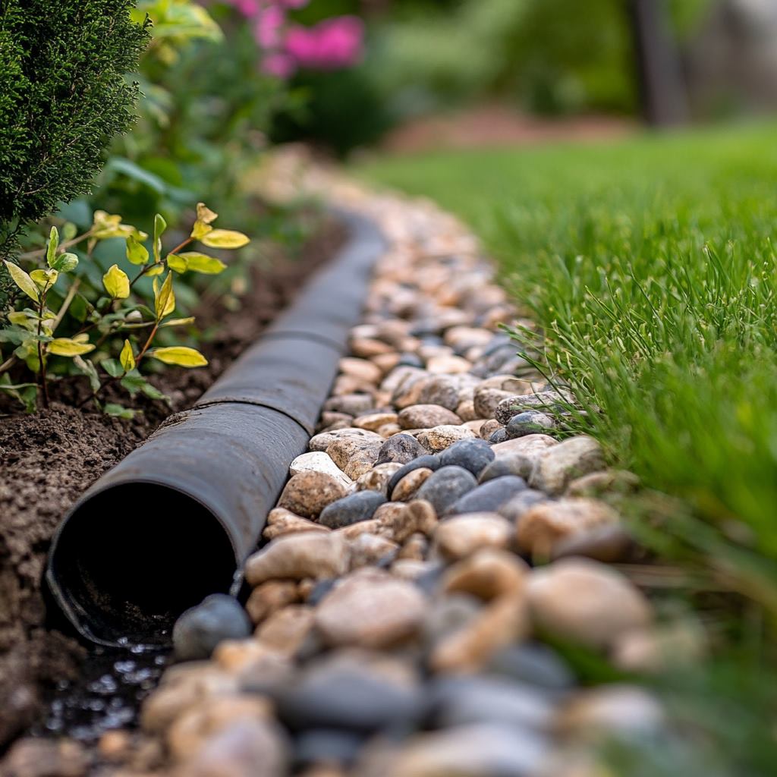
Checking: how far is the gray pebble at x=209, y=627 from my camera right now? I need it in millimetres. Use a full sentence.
The gray pebble at x=209, y=627 has a depth from the camera of 712 millimetres.

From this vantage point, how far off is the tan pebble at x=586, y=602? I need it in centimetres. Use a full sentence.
From the lens, the tan pebble at x=586, y=602 is about 60.4 centimetres away.

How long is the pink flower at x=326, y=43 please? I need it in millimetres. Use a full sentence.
End to end, the pink flower at x=326, y=43 spans about 141 millimetres.

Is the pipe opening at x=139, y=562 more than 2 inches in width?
yes

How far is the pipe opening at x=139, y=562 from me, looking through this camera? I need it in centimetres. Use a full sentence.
The camera sees the pipe opening at x=139, y=562 at a depth of 82.6 centimetres.

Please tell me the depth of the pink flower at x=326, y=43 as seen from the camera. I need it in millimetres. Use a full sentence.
The depth of the pink flower at x=326, y=43 is 2425 millimetres.

